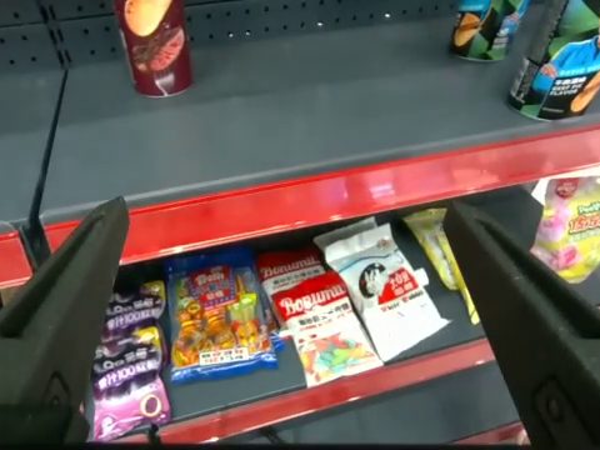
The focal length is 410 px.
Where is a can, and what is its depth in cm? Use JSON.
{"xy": [151, 63], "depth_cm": 41.0}
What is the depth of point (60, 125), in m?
0.404
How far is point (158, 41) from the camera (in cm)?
39.7
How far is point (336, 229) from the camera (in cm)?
80.4
